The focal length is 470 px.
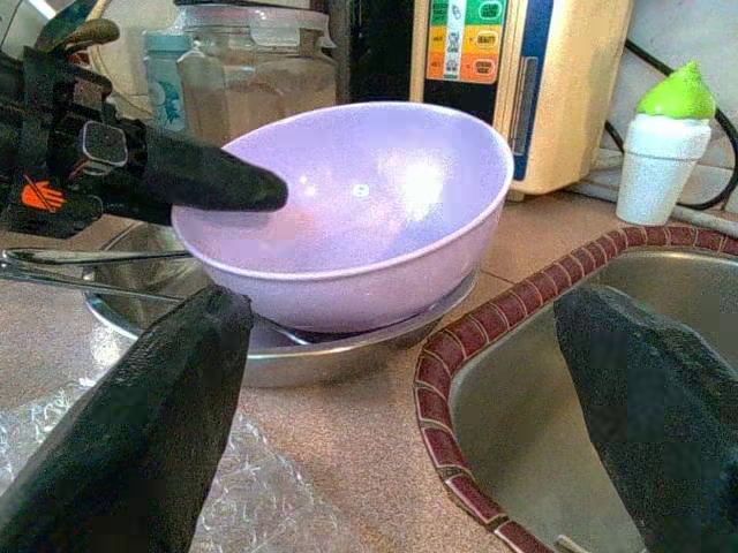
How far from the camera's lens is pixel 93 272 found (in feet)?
0.643

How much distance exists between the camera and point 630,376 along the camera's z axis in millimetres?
76

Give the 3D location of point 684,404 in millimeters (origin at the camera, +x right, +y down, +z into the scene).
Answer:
(44, 19, 64)

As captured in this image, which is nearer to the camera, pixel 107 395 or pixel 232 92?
pixel 107 395

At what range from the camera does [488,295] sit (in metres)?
0.265

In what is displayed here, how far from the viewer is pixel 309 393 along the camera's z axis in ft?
0.607

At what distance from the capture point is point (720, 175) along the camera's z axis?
393mm

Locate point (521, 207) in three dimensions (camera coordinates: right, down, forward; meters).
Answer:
(0.129, -0.054, 0.396)

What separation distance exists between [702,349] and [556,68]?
311mm

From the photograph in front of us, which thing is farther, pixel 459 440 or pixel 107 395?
pixel 459 440

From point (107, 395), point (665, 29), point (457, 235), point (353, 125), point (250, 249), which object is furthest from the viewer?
point (665, 29)

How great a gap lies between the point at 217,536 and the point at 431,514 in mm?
63

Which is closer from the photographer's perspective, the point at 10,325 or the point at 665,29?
the point at 10,325

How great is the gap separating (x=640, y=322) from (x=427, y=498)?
0.312ft

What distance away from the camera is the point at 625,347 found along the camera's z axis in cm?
7.7

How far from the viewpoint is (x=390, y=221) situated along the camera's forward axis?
0.254 meters

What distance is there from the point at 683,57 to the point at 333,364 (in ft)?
1.423

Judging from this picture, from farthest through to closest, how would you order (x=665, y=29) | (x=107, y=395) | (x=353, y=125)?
1. (x=665, y=29)
2. (x=353, y=125)
3. (x=107, y=395)

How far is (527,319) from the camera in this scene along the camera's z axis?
263 mm

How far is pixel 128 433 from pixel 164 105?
0.612 meters

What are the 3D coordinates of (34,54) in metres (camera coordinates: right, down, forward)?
(-0.113, -0.073, 0.154)

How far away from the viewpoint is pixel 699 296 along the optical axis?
0.348m

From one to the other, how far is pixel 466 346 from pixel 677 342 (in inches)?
6.10
